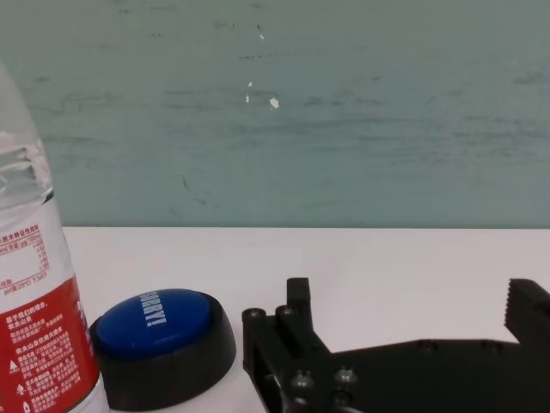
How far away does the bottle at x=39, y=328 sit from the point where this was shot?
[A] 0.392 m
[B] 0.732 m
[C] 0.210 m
C
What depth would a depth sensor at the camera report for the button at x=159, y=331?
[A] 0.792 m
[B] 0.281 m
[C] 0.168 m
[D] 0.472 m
B
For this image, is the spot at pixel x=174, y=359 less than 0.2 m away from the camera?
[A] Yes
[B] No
B
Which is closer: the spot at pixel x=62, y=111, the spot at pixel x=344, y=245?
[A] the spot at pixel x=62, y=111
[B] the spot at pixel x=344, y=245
B
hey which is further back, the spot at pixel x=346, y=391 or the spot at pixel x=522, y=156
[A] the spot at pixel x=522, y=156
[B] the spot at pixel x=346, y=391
A
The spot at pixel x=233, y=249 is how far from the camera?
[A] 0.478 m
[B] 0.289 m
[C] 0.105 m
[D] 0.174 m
A
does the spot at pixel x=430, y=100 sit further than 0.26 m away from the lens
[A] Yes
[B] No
A
